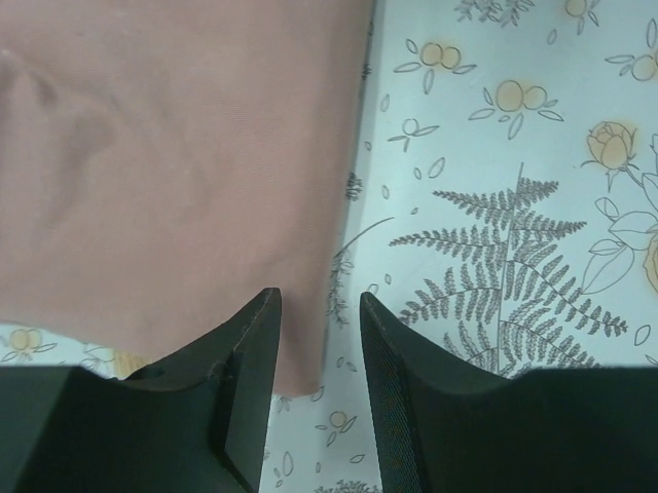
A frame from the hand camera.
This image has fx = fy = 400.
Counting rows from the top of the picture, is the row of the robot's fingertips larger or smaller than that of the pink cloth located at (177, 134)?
The row number is larger for the robot's fingertips.
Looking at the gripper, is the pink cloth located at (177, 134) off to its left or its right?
Hmm, left.
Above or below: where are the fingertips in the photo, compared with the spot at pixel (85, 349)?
The fingertips appear above the spot at pixel (85, 349) in the photo.
